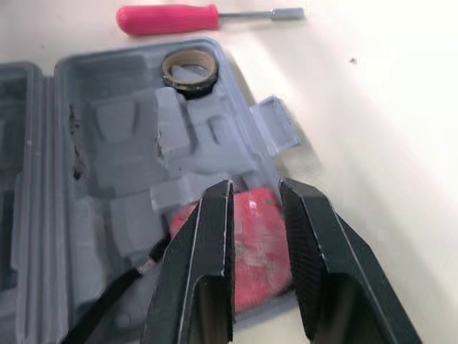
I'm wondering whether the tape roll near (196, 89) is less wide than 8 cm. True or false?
true
